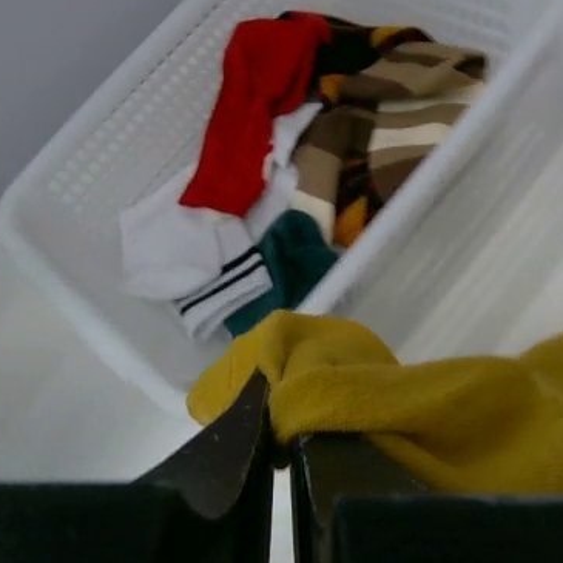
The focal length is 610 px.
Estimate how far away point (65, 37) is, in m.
0.60
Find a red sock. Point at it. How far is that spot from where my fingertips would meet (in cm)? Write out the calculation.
Where the fingertips would meet: pixel (282, 369), depth ≈ 14.9 cm
Red sock: pixel (269, 59), depth ≈ 44.6 cm
Ahead = object depth - fingertip depth = 44.6 - 14.9 = 29.7 cm
Right of the fingertips ≈ -1.7 cm
Down from the fingertips ≈ -18.9 cm
Total distance = √(ahead² + right² + down²) = √(29.7² + (-1.7)² + (-18.9)²) = 35.2 cm
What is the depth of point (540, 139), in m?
0.43
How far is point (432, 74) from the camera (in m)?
0.41
